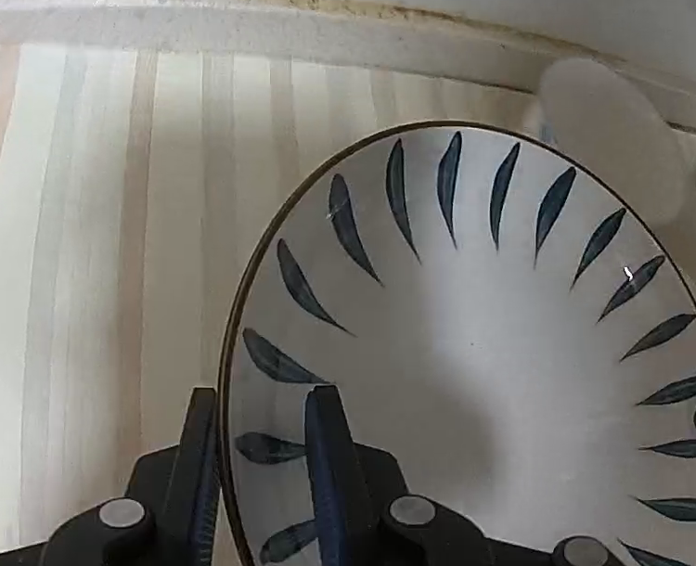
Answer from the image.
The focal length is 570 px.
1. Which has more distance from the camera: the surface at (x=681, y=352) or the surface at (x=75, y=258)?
the surface at (x=75, y=258)
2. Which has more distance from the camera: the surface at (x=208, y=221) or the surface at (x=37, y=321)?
the surface at (x=208, y=221)
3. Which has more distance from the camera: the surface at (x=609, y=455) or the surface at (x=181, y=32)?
the surface at (x=181, y=32)
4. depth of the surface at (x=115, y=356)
roughly 25.3cm
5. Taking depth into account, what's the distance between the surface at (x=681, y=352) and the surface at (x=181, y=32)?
roughly 30.4cm
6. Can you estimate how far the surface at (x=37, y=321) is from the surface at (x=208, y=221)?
roughly 10.3cm
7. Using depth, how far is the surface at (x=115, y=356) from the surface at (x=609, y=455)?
roughly 21.8cm
